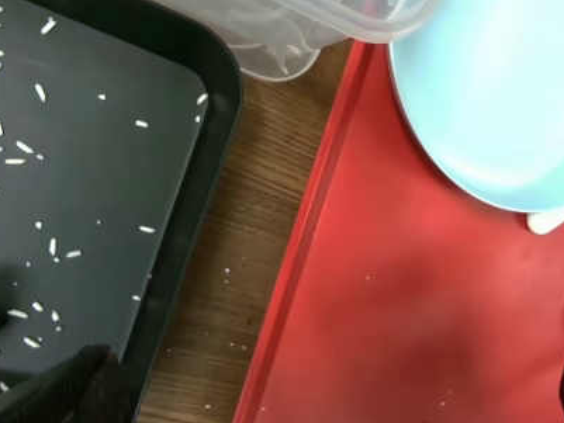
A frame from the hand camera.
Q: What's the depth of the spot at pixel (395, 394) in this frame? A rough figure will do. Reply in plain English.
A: The distance between the lens and the spot at pixel (395, 394) is 25 centimetres.
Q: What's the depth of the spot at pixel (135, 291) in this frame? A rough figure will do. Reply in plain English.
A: The distance between the lens and the spot at pixel (135, 291) is 22 centimetres.
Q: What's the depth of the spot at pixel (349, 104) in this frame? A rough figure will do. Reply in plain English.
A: The distance between the lens and the spot at pixel (349, 104) is 22 centimetres.
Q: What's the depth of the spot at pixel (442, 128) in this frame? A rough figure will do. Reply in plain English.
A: The distance between the lens and the spot at pixel (442, 128) is 24 centimetres.
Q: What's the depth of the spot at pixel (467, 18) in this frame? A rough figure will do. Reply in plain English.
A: The distance between the lens and the spot at pixel (467, 18) is 23 centimetres.
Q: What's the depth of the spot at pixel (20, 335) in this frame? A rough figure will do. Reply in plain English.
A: The distance between the lens and the spot at pixel (20, 335) is 21 centimetres.
